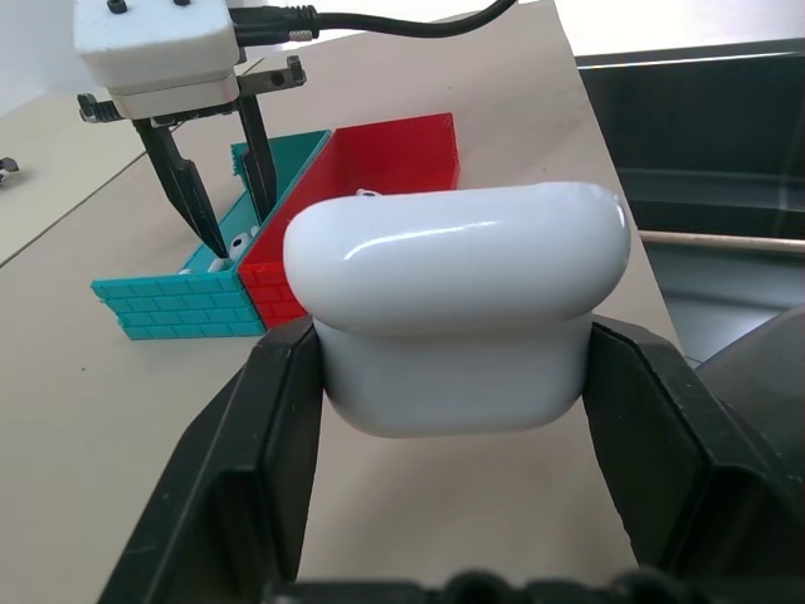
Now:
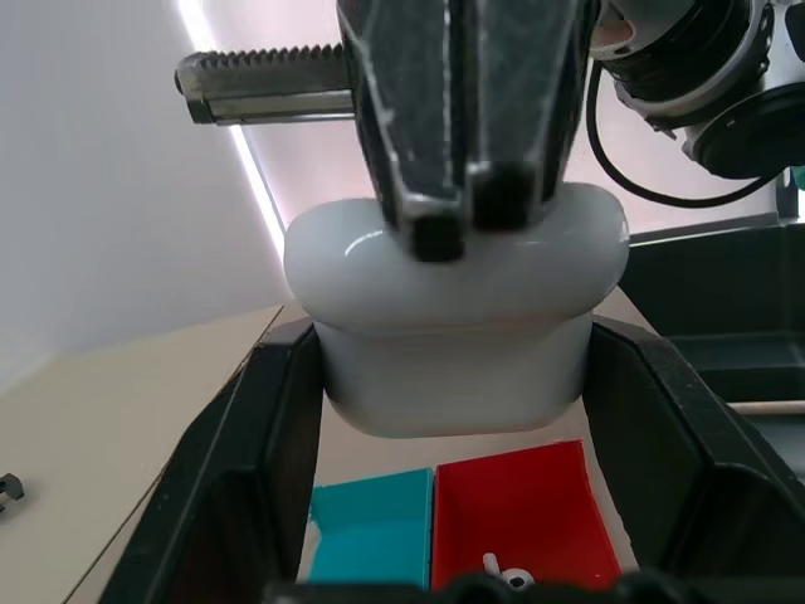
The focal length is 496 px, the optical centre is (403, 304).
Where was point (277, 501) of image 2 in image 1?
on the gripper
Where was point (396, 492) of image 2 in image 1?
[307, 157]
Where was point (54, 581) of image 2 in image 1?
[44, 220]
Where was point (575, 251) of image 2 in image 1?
moved
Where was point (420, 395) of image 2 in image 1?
moved
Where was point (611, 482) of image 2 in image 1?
on the gripper
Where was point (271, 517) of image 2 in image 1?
on the gripper
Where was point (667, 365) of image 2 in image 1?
on the gripper
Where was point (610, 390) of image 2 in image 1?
on the gripper
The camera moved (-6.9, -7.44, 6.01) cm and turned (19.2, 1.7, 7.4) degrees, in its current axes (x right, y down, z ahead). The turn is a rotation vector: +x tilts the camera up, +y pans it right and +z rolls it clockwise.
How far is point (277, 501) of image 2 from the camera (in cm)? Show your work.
In image 1: it moves with the camera, so can't triangulate
Estimated depth: about 6.3 cm
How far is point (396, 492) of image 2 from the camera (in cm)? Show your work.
In image 1: (307, 157)
Lens distortion: small
Corrected for the turn = (307, 157) rotated by (-19.2, -1.7, -7.4) degrees = (288, 340)
Shift in y = 340 - 492 = -152 px
Pixels from centre = 340 - 304 = 36 px
Depth = (focal length * move down - pixels from centre * move ahead) / shift = (496 * (-7.44) - 36 * 6.01) / (-152) = (-3690.24 - 216.36) / (-152) = -3906.6 / (-152) = 25.7 cm
